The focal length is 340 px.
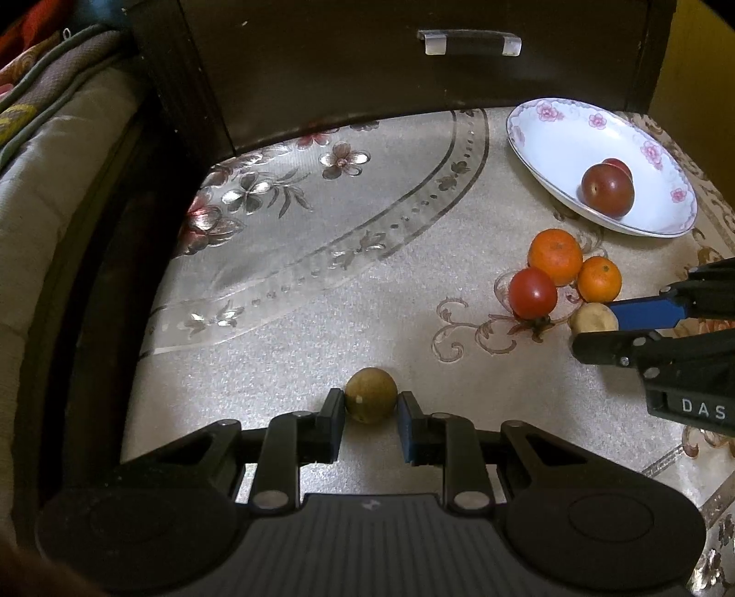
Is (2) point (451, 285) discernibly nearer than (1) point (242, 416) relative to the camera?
No

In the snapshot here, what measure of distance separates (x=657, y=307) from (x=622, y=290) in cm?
5.6

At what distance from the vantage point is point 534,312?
171 mm

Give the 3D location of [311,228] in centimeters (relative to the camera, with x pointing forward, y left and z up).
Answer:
(23.0, 4.0, 6.3)

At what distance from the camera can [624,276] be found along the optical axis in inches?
7.47

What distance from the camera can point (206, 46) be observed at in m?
0.183

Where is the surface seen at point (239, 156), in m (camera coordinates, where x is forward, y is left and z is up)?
(0.276, 0.120, 0.150)

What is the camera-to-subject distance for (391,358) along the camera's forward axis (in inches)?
7.11

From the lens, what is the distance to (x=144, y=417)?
0.508 feet

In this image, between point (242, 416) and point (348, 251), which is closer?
point (242, 416)

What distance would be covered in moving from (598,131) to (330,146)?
0.265 m

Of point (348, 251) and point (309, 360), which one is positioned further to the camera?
point (348, 251)

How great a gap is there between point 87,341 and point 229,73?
230 millimetres

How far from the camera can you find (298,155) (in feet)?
0.875

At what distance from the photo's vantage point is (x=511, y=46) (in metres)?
0.205

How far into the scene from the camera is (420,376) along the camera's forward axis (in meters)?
0.175

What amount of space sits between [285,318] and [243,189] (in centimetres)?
13.5
